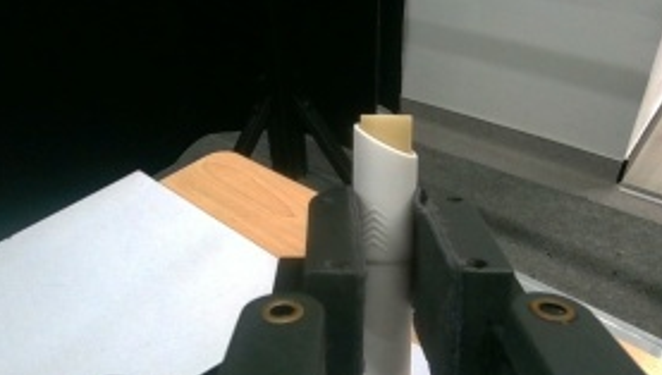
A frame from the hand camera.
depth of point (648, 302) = 1.18 m.
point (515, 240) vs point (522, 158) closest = Point (515, 240).
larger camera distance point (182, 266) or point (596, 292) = Point (596, 292).
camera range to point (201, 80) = 1.27 m.
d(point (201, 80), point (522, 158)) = 1.04 m.
